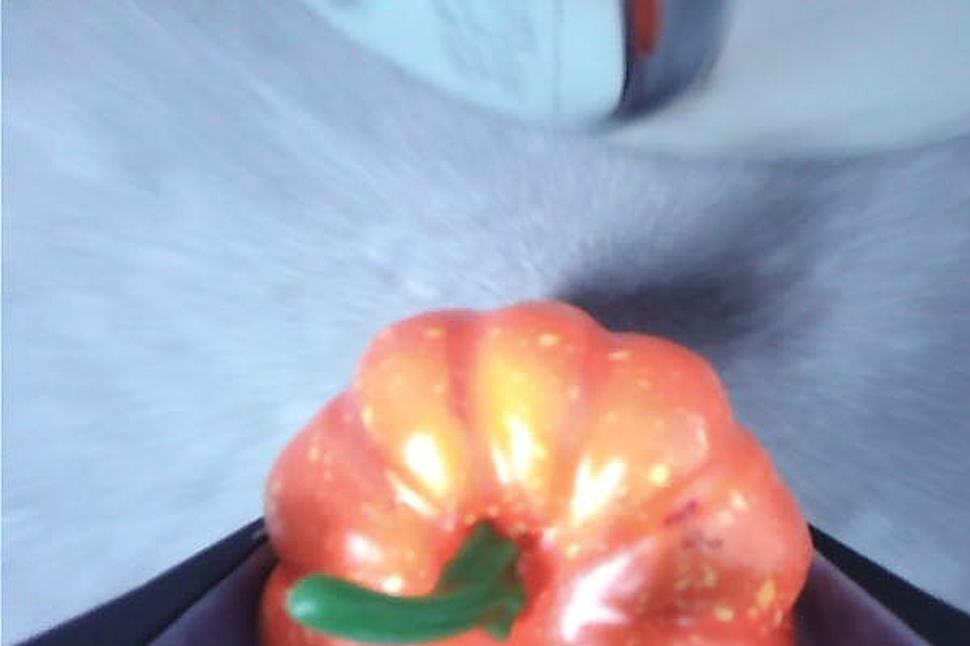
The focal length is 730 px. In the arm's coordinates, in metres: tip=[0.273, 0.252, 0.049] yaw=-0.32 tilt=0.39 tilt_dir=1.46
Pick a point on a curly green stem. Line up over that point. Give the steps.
Curly green stem: at (413, 601)
Spot straight below the gripper: (530, 524)
Gap right in the image ~ -0.008 m
Gap up in the image ~ 0.002 m
Image right, in the arm's axes = (cos(yaw), sin(yaw)) = (cos(-0.32), sin(-0.32)) = (0.949, -0.315)
Image up, in the arm's axes = (-sin(yaw), cos(yaw)) = (0.315, 0.949)
Move = gap right * image right + gap up * image up = -0.008 * (0.949, -0.315) + 0.002 * (0.315, 0.949) = (-0.007, 0.004) m
New position = tip + move = (0.273, 0.252) + (-0.007, 0.004) = (0.266, 0.256) m
Distance to move = sqrt((-0.007)**2 + 0.004**2) = 0.008 m
Already lined up (within 0.02 m)? 0.008 < 0.02, so yes
